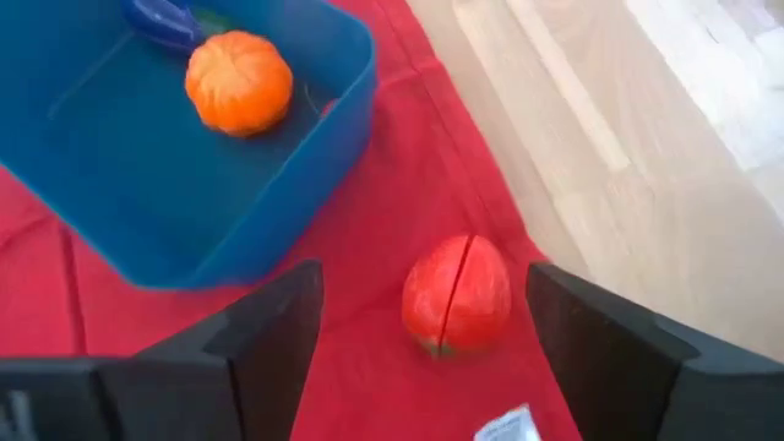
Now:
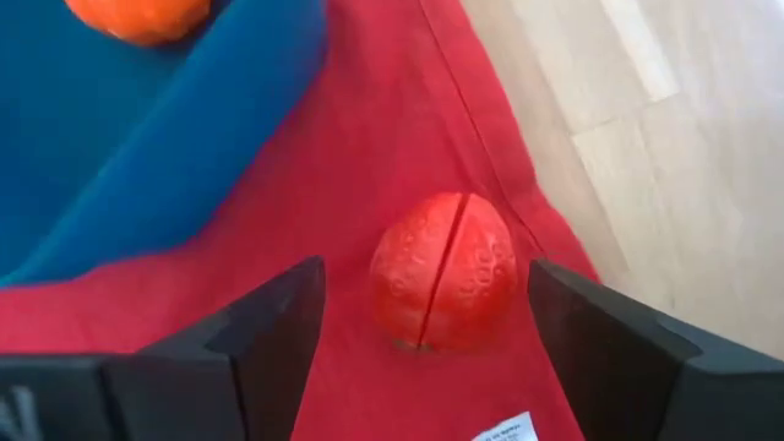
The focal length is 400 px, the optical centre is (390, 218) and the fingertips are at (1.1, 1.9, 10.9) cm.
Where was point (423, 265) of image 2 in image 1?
[440, 285]
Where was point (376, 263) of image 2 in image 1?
[406, 291]
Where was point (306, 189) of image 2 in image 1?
[353, 238]
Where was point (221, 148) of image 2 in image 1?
[301, 207]
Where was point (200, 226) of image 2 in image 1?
[275, 264]
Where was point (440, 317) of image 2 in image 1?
[454, 322]
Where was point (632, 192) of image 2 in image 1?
[602, 241]
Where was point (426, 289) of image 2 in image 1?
[443, 304]
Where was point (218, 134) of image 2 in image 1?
[302, 197]
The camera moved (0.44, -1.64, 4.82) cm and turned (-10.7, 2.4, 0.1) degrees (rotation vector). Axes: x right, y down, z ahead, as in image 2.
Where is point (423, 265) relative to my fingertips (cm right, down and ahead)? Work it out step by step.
In image 1: (440, 285)
Lens distortion: small
Without the rotation = (440, 285) rotated by (10.7, -2.4, -0.1) degrees = (423, 209)
Disparity in y = 209 − 265 = -56 px
Pixels from centre = 209 − 218 = -9 px
Depth = (focal length × move down − pixels from centre × move ahead) / disparity = (400 × (-1.64) − (-9) × 4.82) / (-56) = (-656 − (-43.38)) / (-56) = -612.62 / (-56) = 10.9 cm
Right of the camera = (x − centre x) × depth / focal length = (423 − 390) × 10.9 / 400 = 0.9 cm
Down from the camera = (y − centre y) × depth / focal length = (265 − 218) × 10.9 / 400 = 1.3 cm
From the fingertips = (right, down, depth) − fingertips = (0.9, 1.3, 10.9) − (1.1, 1.9, 10.9) = (-0.2, -0.6, 0.0) cm
Is that point where the fingertips would close? yes
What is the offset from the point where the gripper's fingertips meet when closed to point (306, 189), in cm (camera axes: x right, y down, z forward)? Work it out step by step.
In image 1: (353, 238)
Lens distortion: small
Without the rotation = (353, 238) rotated by (10.7, -2.4, -0.1) degrees = (336, 163)
Disparity in x = 336 − 306 = 30 px
Pixels from centre = 336 − 390 = -54 px
Depth = (focal length × move right − pixels from centre × move ahead) / disparity = (400 × 0.44 − (-54) × 4.82) / 30 = (176 − (-260.28)) / 30 = 436.28 / 30 = 14.5 cm
Right of the camera = (x − centre x) × depth / focal length = (306 − 390) × 14.5 / 400 = -3.0 cm
Down from the camera = (y − centre y) × depth / focal length = (189 − 218) × 14.5 / 400 = -1.1 cm
From the fingertips = (right, down, depth) − fingertips = (-3.0, -1.1, 14.5) − (1.1, 1.9, 10.9) = (-4.1, -3.0, 3.6) cm
Is that point where the fingertips would close? no
